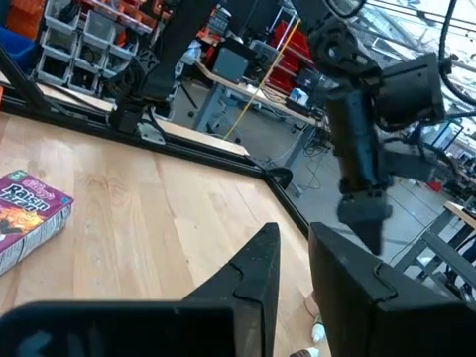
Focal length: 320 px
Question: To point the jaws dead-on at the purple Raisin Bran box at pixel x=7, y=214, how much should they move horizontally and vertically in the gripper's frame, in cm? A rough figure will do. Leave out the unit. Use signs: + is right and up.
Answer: (-26, -8)

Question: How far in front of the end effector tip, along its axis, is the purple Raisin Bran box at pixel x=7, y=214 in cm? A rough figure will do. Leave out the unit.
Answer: 18

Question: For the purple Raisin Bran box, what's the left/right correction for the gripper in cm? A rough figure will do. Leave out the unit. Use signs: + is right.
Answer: -26

